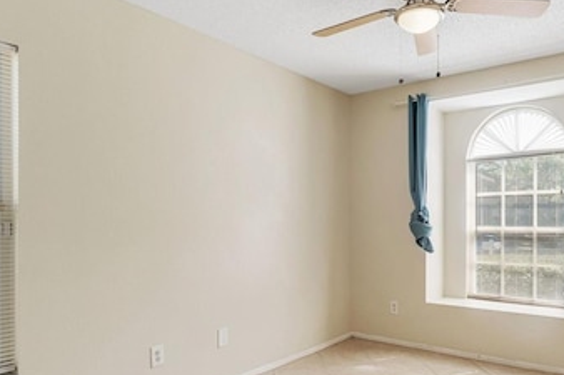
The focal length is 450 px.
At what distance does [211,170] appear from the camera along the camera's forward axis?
3404mm

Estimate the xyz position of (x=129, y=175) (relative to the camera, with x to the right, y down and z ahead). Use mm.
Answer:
(-916, -60, 2928)

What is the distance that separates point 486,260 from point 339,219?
5.00 ft

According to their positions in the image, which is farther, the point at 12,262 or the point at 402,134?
the point at 402,134

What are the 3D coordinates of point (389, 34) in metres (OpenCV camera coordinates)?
(0.79, -1.09, 3.20)

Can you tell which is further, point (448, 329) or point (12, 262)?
point (448, 329)

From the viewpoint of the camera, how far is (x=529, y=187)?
3.88 m

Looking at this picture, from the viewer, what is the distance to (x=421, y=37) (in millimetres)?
2559

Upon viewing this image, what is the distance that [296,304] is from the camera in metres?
4.01

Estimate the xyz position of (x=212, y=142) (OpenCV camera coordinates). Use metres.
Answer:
(-0.48, -0.32, 3.43)

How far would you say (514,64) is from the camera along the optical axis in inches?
143

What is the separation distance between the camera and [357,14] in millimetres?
2929

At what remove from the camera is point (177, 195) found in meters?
3.18

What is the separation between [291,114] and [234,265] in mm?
1480

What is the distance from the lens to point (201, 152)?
335 centimetres

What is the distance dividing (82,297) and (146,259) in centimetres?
44

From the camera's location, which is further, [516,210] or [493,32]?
[516,210]

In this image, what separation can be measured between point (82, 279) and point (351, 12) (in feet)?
7.48

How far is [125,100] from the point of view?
2.94 meters

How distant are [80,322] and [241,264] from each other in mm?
1233

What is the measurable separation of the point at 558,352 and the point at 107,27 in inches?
156

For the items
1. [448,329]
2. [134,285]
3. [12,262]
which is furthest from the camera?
[448,329]

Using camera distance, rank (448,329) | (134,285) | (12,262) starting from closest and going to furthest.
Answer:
1. (12,262)
2. (134,285)
3. (448,329)
